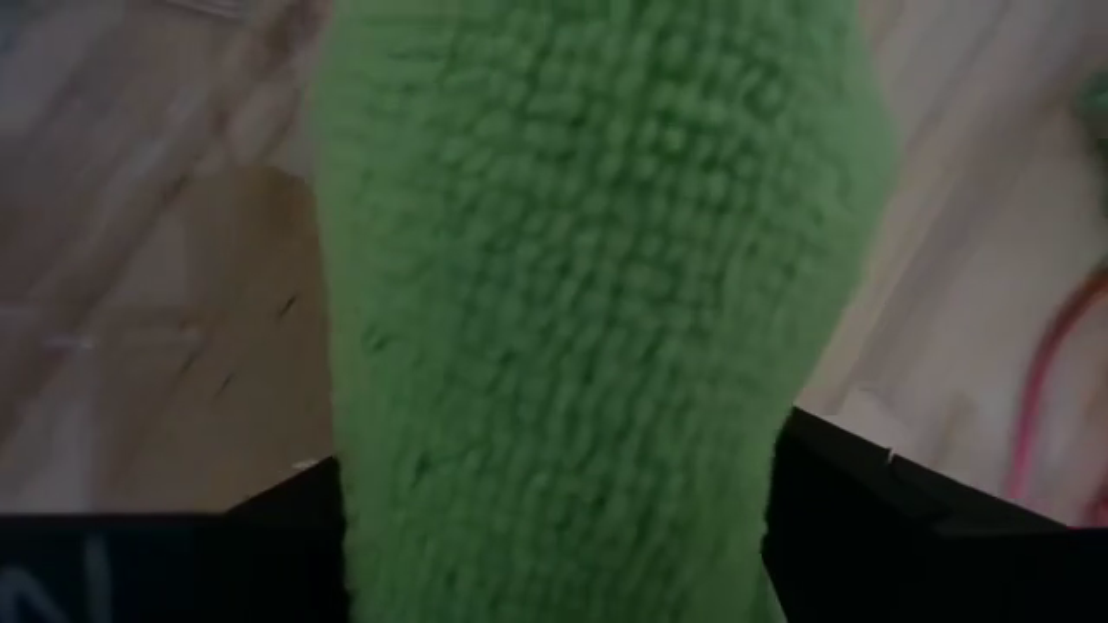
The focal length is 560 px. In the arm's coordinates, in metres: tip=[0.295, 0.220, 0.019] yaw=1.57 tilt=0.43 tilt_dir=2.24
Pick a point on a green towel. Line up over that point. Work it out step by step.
Green towel: at (572, 260)
Where the gripper would land: (556, 383)
Gap right in the image: about -0.024 m, after correcting for the viewing angle (in raw pixels, the point is right of the landing spot)
Gap up in the image: about 0.030 m
Image right, in the arm's axes = (cos(yaw), sin(yaw)) = (cos(1.57), sin(1.57)) = (0.001, 1.000)
Image up, in the arm's axes = (-sin(yaw), cos(yaw)) = (-1.000, 0.001)
Move = gap right * image right + gap up * image up = -0.024 * (0.001, 1.000) + 0.030 * (-1.000, 0.001) = (-0.030, -0.024) m
Goal = tip + move = (0.295, 0.220) + (-0.030, -0.024) = (0.265, 0.196) m
Length of the move = sqrt((-0.030)^2 + (-0.024)^2) = 0.038 m
Lined up before moving (within 0.02 m)? 0.038 >= 0.02, so no
